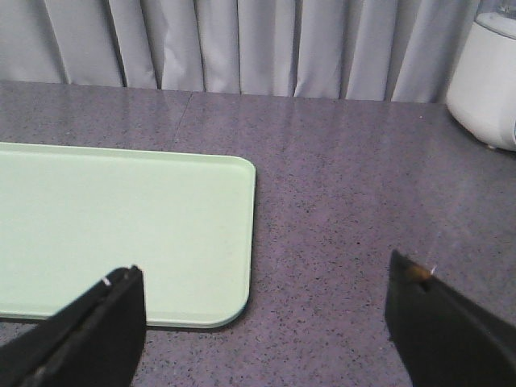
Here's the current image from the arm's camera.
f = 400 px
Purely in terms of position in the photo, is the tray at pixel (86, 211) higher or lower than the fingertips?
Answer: higher
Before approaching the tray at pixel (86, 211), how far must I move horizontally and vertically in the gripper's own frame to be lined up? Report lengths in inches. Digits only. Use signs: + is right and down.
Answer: (-7.5, 4.3)
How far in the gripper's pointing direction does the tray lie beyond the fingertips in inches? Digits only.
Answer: 11.7
